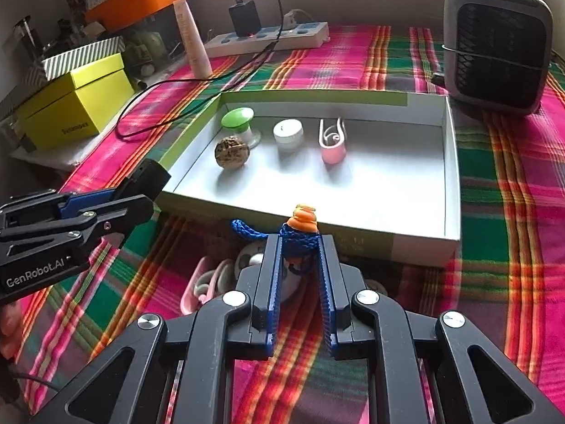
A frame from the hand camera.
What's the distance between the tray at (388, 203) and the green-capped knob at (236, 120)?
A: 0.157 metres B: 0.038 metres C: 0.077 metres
A: 0.157 metres
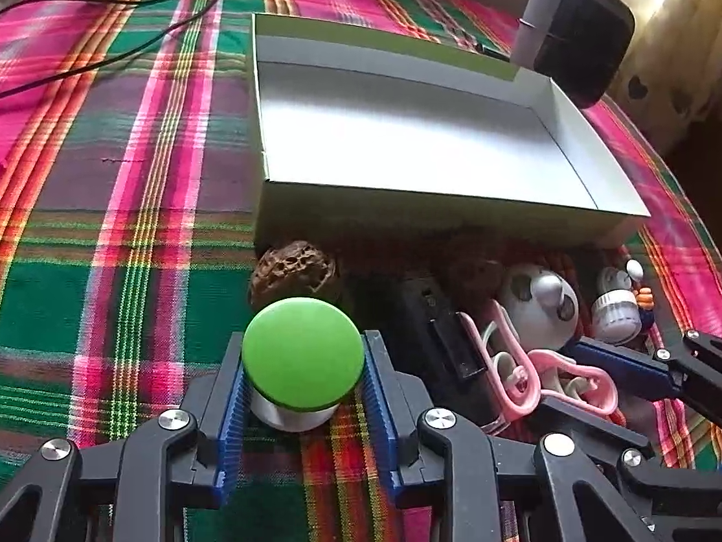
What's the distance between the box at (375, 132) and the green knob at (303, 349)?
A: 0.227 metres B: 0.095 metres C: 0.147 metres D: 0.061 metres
C: 0.147 metres
